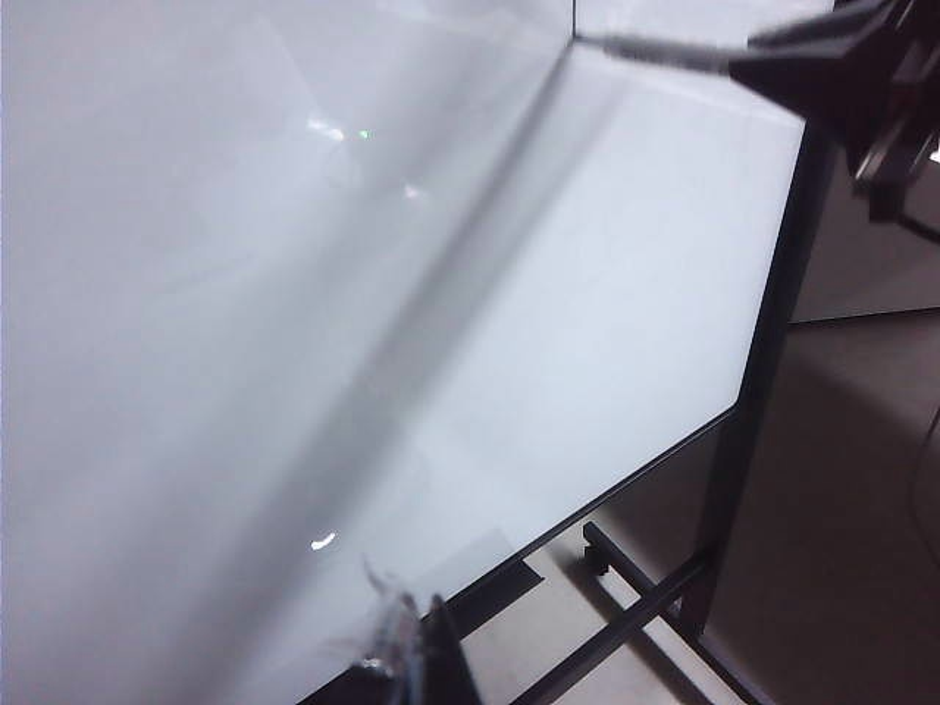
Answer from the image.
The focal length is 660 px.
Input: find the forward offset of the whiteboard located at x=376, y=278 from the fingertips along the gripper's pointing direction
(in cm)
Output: 28.1 cm.
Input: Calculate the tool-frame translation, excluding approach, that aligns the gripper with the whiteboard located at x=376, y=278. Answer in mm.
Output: 53 mm left, 64 mm down.
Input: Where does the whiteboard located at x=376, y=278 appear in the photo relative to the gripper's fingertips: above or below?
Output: Above.
